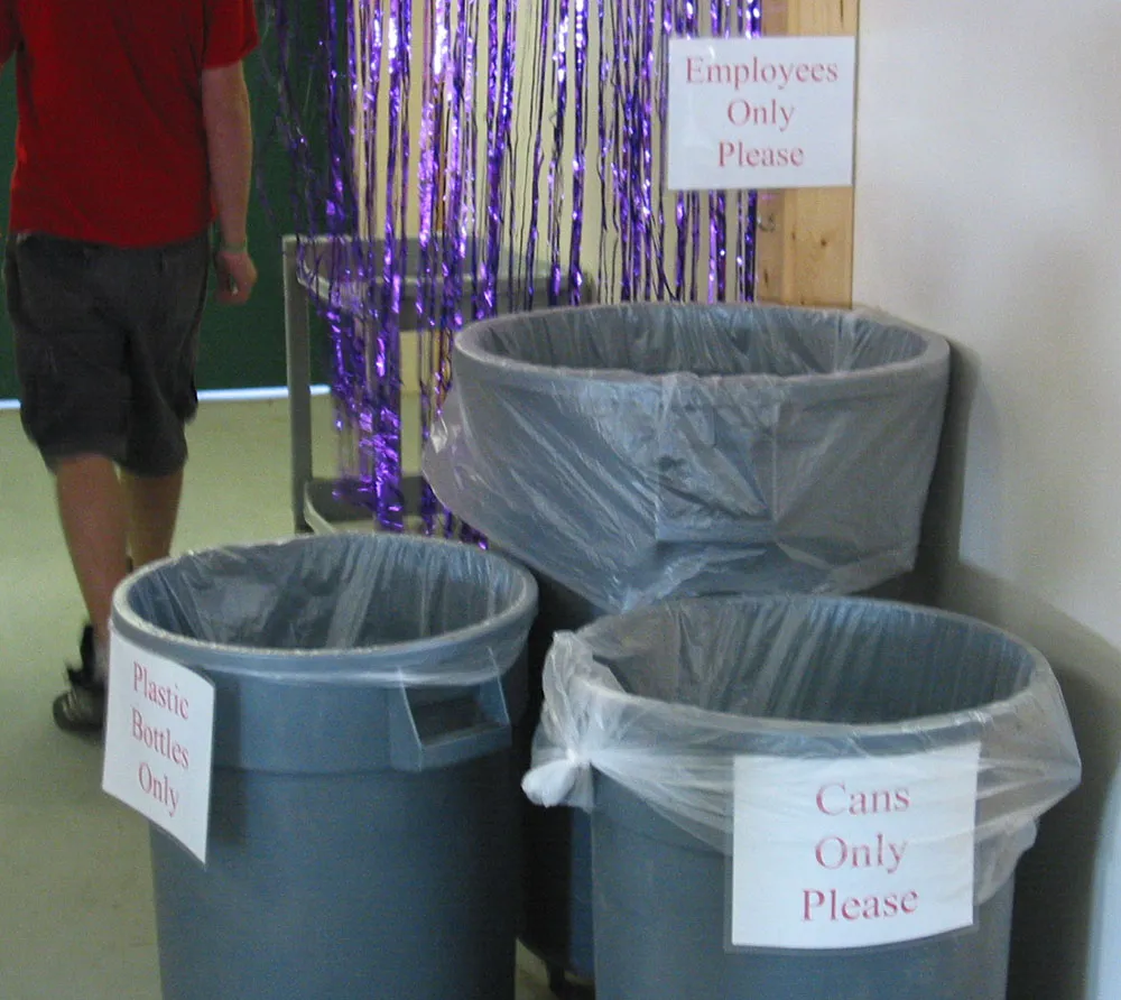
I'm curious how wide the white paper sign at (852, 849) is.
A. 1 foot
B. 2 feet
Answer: A
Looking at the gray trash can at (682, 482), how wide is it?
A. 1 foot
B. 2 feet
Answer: B
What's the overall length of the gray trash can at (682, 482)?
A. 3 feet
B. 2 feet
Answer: A
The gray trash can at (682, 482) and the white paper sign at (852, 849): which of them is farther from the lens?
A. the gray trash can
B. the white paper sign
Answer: A
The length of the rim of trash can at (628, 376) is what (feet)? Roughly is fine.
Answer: 2 feet
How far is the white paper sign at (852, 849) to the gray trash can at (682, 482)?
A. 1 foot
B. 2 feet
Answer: B
